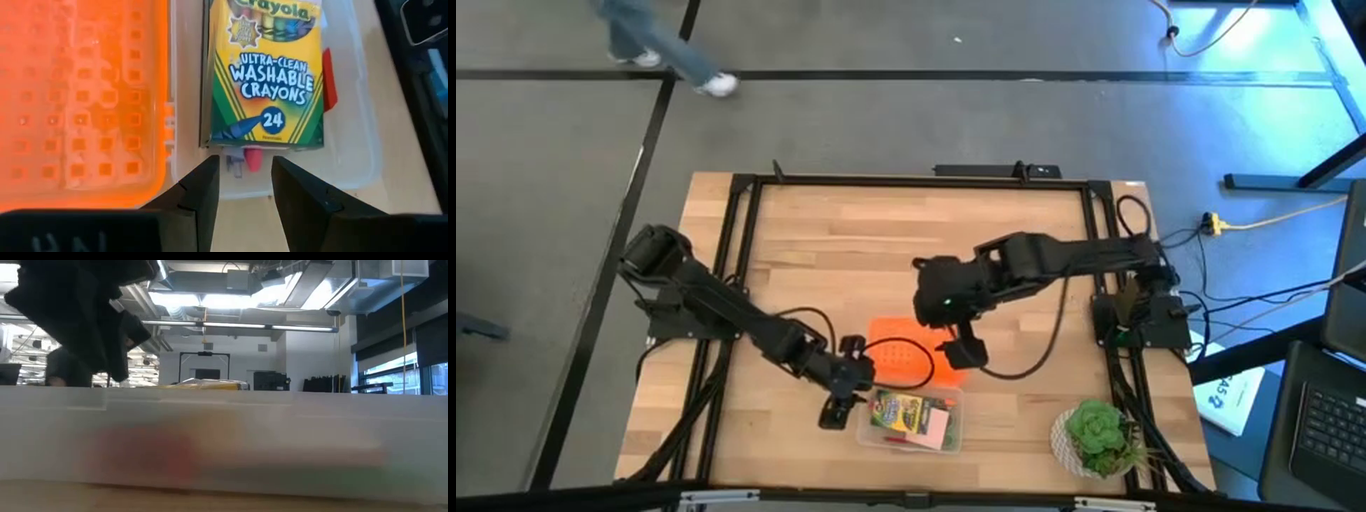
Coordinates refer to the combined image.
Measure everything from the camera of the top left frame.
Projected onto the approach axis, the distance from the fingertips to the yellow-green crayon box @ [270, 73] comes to 0.04 m.
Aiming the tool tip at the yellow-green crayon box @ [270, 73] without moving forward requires 0.02 m to the right and 0.04 m up.
